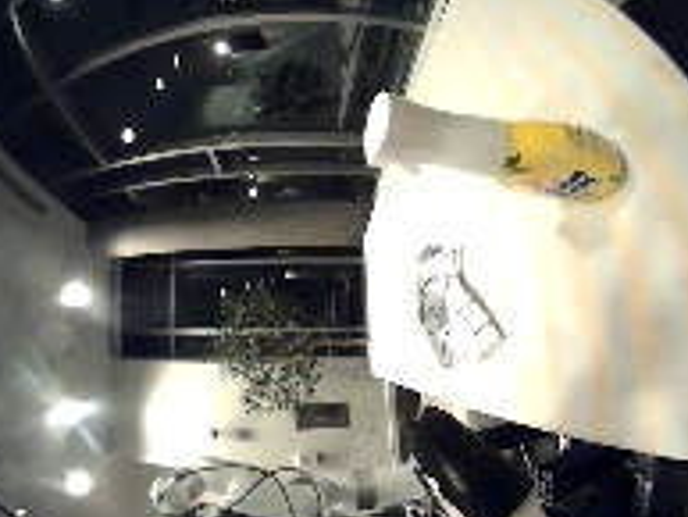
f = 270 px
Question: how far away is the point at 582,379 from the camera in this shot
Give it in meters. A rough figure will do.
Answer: 0.22m

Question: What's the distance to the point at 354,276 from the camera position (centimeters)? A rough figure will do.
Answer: 429cm

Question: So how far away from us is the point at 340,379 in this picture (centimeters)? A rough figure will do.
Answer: 332cm

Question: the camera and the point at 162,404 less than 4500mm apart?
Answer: Yes

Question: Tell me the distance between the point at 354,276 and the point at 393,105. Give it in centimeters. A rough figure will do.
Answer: 413cm

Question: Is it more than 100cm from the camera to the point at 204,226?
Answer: Yes

